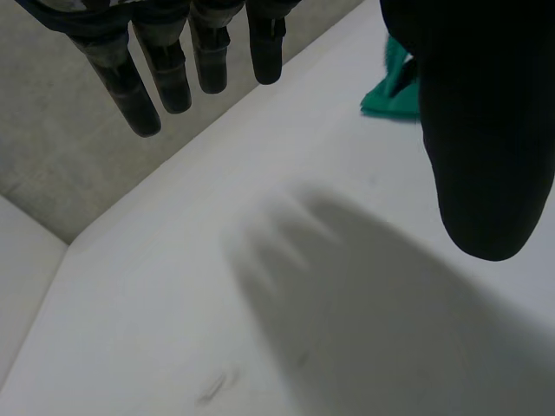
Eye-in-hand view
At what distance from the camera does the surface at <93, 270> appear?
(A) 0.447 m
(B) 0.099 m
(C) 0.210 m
A
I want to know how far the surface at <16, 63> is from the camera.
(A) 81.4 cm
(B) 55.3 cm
B
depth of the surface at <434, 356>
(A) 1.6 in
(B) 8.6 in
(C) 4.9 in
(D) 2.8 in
C
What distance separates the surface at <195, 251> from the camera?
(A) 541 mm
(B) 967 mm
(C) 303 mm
C
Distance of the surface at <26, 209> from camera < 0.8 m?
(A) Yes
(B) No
A
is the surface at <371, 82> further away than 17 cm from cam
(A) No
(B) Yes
B
